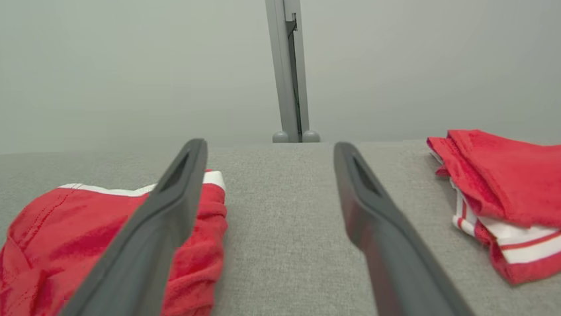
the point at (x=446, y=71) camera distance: 0.639 m
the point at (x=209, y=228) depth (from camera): 0.240 m
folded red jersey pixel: (x=548, y=182)
